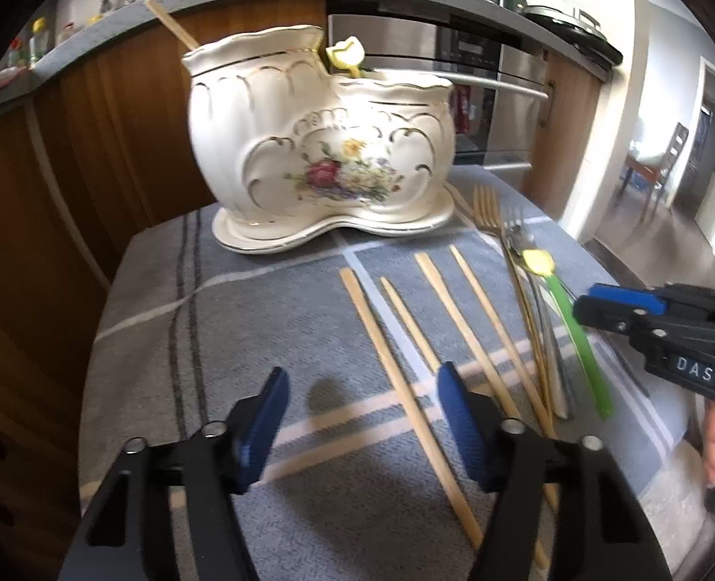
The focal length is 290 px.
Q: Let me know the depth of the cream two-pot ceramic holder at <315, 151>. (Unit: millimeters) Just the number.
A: 150
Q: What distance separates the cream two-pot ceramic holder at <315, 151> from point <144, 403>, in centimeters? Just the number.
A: 17.5
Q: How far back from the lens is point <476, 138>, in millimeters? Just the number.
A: 575
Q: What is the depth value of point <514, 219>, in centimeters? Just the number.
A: 24.3
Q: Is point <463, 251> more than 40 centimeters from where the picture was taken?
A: Nope
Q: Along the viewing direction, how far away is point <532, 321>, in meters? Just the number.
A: 0.161
